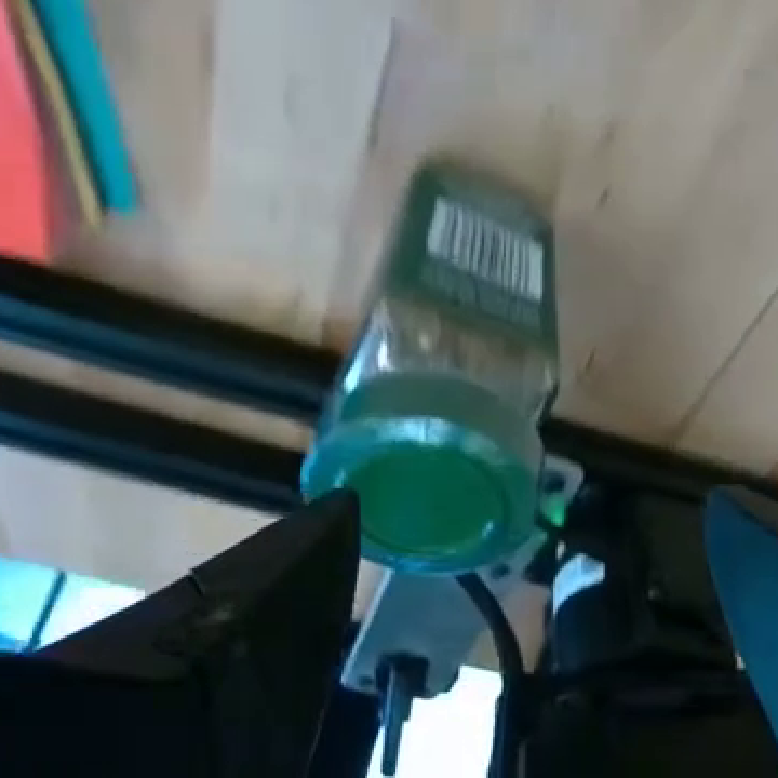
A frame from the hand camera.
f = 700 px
the green-lidded jar width across: 4.0 cm
the green-lidded jar z distance from camera: 12.3 cm
